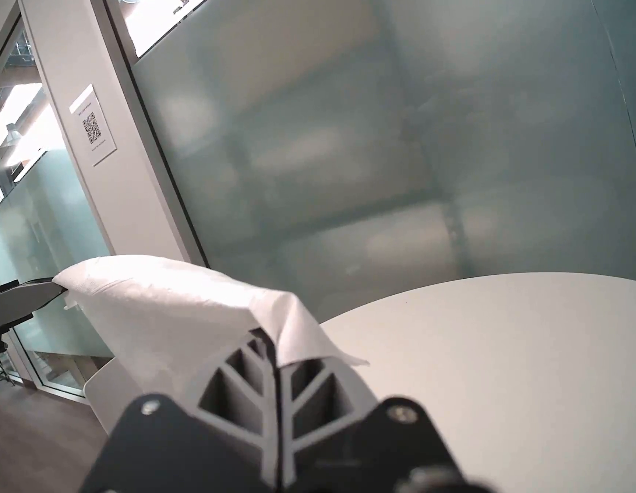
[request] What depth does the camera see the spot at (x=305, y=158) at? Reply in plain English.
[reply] The distance from the camera to the spot at (x=305, y=158) is 110.3 cm.
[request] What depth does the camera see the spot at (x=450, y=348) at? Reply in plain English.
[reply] The distance from the camera to the spot at (x=450, y=348) is 68.7 cm.
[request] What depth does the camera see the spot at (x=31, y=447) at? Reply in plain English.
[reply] The distance from the camera to the spot at (x=31, y=447) is 219.7 cm.
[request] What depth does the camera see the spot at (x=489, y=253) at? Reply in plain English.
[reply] The distance from the camera to the spot at (x=489, y=253) is 96.4 cm.
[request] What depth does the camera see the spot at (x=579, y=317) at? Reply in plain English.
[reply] The distance from the camera to the spot at (x=579, y=317) is 63.2 cm.
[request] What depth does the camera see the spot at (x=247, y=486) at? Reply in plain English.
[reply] The distance from the camera to the spot at (x=247, y=486) is 5.7 cm.
